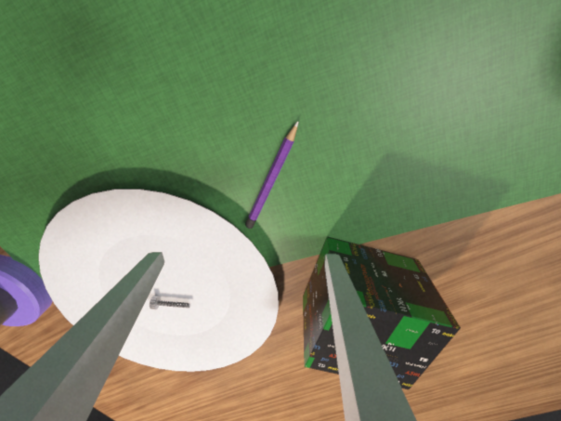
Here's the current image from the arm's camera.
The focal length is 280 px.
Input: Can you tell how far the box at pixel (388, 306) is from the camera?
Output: I'd estimate 20.1 cm.
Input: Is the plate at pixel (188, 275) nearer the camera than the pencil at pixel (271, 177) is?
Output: No
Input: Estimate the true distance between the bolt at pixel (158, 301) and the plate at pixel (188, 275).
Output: The distance is about 4.8 cm.
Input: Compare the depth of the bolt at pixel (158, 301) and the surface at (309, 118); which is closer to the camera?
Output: The surface at (309, 118) is in front.
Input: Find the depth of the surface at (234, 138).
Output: About 22.7 cm.
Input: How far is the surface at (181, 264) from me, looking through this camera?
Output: It's about 28.6 cm away.
